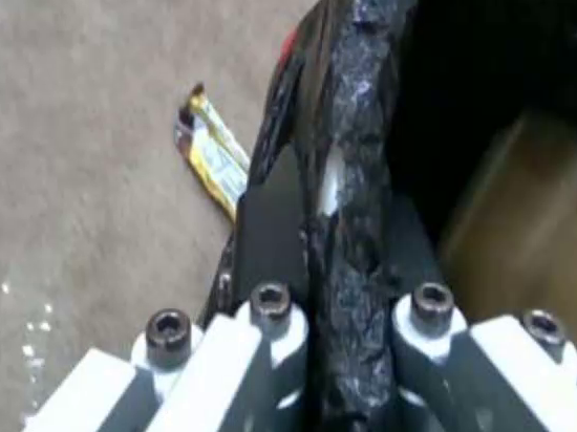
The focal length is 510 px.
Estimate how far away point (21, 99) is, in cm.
52.8
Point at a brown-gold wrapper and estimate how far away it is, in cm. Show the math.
Position in the image: (215, 151)
Opposite edges: (190, 167), (235, 139)
Size in the image = sqrt((235 - 190)^2 + (167 - 139)^2) = 53 px
Physical size: about 6.1 cm
Distance = focal length * physical size / size in the image = 510 * 6.1 / 53 = 58.7 cm
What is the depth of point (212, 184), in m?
0.54
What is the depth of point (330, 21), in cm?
12.3
